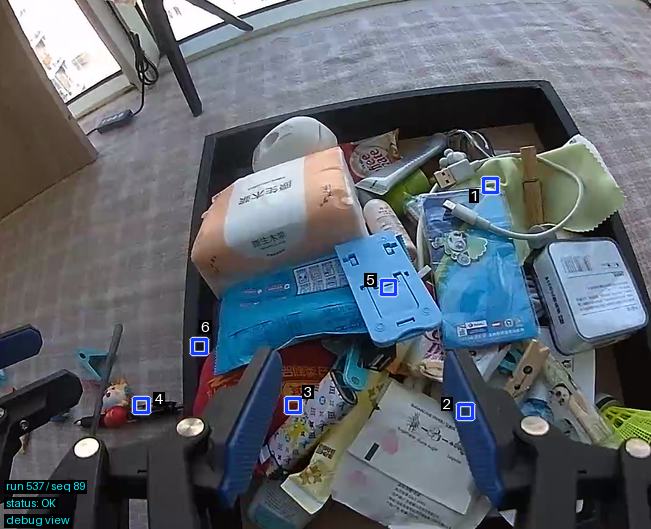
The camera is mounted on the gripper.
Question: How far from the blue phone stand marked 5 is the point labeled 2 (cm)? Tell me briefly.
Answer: Roughly 10.4 cm in a straight line.

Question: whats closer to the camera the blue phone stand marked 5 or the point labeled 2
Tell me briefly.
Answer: The point labeled 2, I think.

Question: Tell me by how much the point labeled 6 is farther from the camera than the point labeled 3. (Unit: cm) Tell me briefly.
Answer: It's 5.0 cm farther away.

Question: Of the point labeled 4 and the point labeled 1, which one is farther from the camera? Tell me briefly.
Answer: The point labeled 4 is more distant.

